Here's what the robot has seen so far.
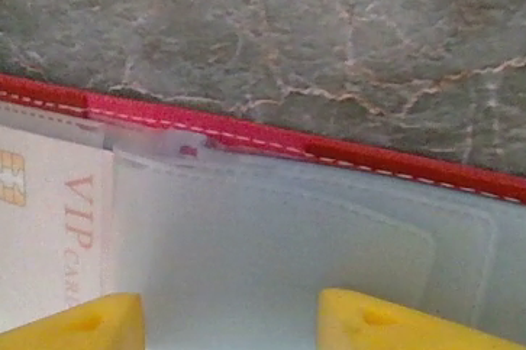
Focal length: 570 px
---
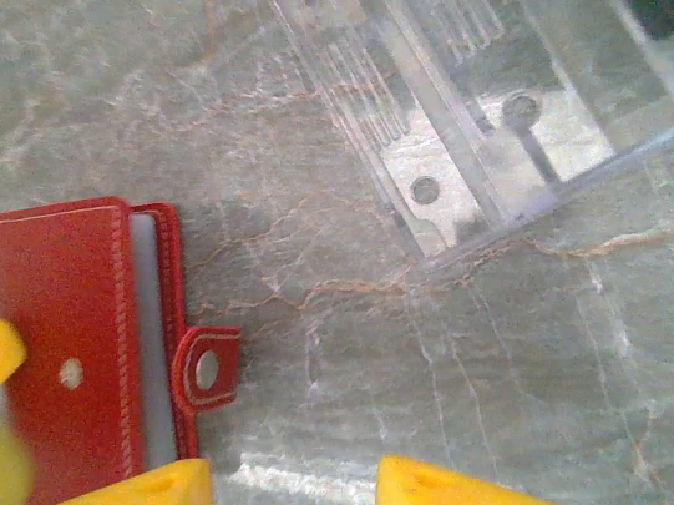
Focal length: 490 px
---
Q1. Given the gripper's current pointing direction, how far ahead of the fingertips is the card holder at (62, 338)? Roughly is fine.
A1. roughly 6 centimetres

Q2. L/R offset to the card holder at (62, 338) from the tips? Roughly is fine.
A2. 7 centimetres to the left

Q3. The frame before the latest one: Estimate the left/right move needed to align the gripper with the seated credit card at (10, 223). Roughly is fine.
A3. 5 centimetres to the left

